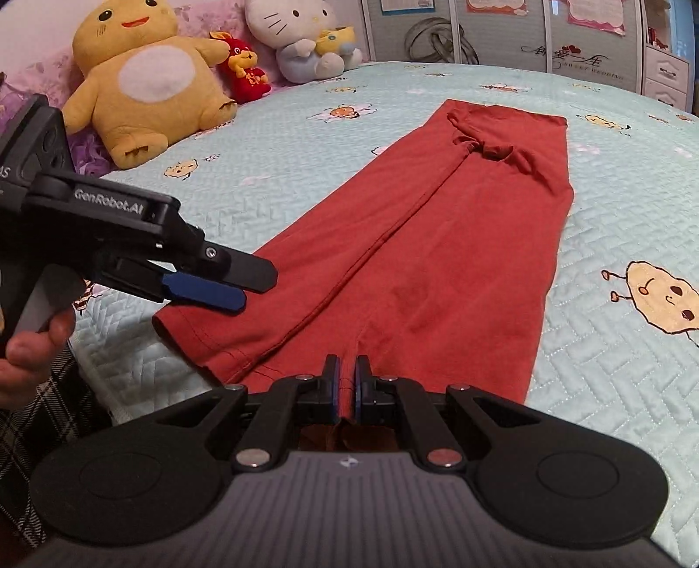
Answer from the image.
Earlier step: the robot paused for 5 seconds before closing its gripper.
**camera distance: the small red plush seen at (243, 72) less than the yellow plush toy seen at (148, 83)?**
No.

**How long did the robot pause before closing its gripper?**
5 seconds

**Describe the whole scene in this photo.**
A red cloth lies on a pale blue quilted cover printed with cartoon characters, with black gripper jaws at its near edge. Another black gripper reaches in from the left, with a hand beside it. Plush toys sit at the back, with grey panels and white drawers beyond them.

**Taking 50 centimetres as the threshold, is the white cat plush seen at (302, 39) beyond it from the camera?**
Yes.

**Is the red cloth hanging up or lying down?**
It is lying down on the quilted cover.

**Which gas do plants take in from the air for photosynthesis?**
Carbon dioxide

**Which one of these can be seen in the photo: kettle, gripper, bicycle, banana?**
Gripper

